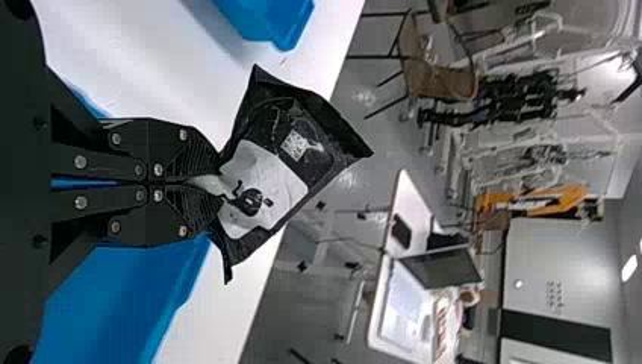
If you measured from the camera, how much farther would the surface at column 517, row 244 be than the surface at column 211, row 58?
It's 6.45 m deeper.

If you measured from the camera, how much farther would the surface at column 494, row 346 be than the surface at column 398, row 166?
It's 3.50 m deeper.

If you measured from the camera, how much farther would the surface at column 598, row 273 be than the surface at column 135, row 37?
It's 5.71 m deeper.

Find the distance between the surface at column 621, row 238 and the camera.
The depth is 6.03 m.

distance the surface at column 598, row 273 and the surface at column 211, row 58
Approximately 7.91 m.

